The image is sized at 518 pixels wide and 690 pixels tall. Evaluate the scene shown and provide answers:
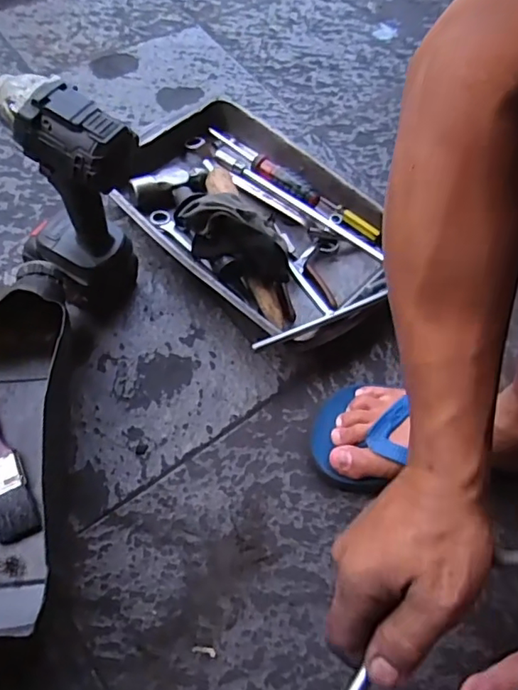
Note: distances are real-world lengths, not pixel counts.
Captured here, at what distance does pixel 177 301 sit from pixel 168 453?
0.586 ft

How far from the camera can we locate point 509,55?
0.840ft

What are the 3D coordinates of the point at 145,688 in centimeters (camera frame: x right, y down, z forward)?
(-9.8, 27.6, 45.9)

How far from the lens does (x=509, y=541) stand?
0.590 metres

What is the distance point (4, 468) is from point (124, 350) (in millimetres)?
169

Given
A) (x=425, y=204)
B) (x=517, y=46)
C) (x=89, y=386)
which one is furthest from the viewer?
(x=89, y=386)

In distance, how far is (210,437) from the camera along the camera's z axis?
56.8cm

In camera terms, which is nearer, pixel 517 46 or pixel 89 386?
pixel 517 46

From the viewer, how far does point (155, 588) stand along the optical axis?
1.619ft

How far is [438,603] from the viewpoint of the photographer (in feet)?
1.036

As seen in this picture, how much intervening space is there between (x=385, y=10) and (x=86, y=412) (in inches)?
35.45

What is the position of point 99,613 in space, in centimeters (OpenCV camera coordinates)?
(-14.1, 22.7, 47.5)

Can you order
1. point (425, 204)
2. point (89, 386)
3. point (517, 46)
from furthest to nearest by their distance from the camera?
point (89, 386) > point (425, 204) > point (517, 46)

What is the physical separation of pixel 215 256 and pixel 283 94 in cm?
37.6

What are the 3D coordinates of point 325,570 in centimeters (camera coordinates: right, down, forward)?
(5.4, 20.4, 53.6)

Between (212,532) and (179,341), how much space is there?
0.201 metres

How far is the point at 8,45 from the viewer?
791mm

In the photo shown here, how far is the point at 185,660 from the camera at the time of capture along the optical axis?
18.72 inches

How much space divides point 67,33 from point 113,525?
76.3 cm

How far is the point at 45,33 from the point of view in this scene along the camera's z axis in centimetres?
81.7

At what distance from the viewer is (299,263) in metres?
0.669
